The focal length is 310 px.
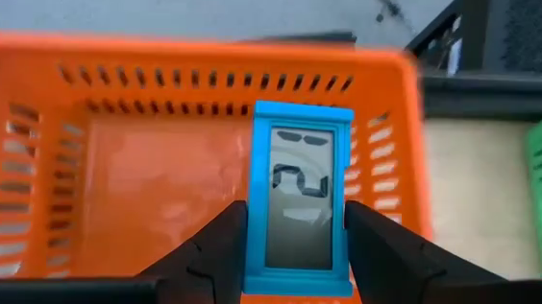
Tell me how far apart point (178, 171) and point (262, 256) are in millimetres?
77

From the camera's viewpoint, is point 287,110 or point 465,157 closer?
point 287,110

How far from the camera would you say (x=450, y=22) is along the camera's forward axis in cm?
69.4

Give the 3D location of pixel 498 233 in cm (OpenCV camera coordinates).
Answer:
(12.5, 4.5, 17.1)

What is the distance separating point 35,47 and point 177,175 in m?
0.076

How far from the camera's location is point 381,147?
0.128 meters

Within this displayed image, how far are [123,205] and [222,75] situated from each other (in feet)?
0.264

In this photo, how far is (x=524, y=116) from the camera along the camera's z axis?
6.89 inches

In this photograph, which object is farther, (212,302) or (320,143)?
(320,143)

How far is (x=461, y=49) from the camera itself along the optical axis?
24.28 inches

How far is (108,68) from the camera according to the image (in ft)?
0.372

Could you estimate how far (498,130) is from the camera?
0.183 meters

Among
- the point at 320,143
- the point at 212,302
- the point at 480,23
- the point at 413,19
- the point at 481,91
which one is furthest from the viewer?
the point at 413,19

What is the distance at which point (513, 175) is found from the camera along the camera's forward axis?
17.9 cm

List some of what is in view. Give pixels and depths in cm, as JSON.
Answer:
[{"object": "tray", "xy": [120, 174], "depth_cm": 14.9}, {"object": "blue flat rectangle", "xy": [299, 198], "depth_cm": 10.0}]

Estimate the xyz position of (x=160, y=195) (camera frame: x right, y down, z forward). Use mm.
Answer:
(-54, 21, 150)

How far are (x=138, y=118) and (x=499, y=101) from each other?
7.48 inches

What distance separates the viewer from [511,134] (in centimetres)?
18.4
